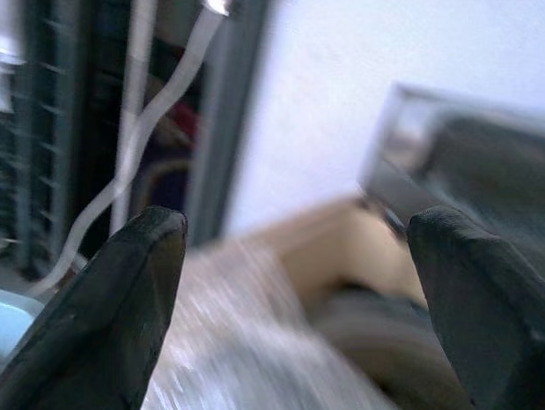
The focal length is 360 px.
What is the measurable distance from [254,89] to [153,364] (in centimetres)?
68.2

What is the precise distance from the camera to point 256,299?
24.2 cm

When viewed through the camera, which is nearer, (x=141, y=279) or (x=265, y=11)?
(x=141, y=279)

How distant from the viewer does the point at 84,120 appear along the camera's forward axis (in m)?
0.912

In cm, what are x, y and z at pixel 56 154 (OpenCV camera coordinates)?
(-59.6, -13.9, 98.0)

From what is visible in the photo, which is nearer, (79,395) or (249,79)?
(79,395)

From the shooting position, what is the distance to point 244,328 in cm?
21.2

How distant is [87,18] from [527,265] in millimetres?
1012

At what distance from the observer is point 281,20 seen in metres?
0.629

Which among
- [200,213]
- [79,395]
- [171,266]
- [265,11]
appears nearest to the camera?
[79,395]

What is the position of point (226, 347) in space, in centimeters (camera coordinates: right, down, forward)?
(-2.5, 7.8, 19.5)

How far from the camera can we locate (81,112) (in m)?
0.895

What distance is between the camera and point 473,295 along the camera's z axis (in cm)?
7.1

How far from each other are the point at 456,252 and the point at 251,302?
17.7 cm

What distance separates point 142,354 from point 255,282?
0.193 metres

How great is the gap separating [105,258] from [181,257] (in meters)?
0.034

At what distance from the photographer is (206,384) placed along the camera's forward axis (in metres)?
0.175

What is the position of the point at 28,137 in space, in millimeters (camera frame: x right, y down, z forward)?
(-633, -174, 920)

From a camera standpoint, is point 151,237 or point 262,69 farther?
point 262,69

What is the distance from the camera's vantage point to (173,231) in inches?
3.42

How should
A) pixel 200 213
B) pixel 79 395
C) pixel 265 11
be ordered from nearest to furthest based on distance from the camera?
1. pixel 79 395
2. pixel 265 11
3. pixel 200 213

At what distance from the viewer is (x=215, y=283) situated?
250 millimetres
